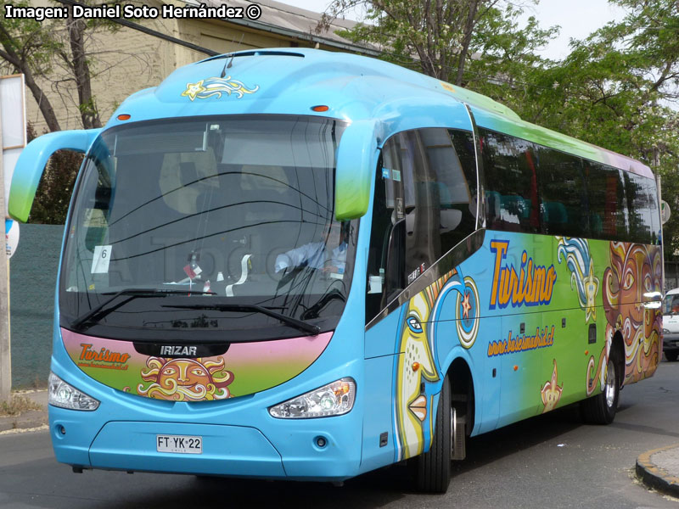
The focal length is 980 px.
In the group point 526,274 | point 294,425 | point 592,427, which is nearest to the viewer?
point 294,425

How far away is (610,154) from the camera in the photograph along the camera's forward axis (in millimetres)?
13711

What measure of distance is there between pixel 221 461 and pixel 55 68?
23.4 m

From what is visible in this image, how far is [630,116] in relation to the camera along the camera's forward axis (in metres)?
29.0

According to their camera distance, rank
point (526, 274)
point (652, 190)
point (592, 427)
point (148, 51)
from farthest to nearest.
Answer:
point (148, 51) → point (652, 190) → point (592, 427) → point (526, 274)

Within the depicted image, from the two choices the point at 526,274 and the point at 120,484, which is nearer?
the point at 120,484

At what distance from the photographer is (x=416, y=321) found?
7453 mm

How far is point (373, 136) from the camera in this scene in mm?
6473

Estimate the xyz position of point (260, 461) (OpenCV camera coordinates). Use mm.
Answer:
(-514, 1338, 6355)

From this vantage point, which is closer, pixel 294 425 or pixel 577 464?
pixel 294 425

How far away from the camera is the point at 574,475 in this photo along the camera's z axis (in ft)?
29.8

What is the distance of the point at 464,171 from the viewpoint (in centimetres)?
865

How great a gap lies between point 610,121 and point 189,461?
80.6 feet

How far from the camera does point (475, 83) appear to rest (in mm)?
28219

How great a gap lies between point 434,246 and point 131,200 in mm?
2400

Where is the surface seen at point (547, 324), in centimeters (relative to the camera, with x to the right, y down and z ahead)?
(223, 75, 1052)

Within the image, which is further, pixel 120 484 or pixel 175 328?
pixel 120 484

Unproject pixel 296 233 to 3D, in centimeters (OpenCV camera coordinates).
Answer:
(-29, -14, 663)

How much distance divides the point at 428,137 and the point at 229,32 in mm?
19149

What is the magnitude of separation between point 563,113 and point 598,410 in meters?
17.2

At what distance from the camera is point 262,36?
88.6 feet

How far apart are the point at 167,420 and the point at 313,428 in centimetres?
98

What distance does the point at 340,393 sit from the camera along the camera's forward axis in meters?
6.40
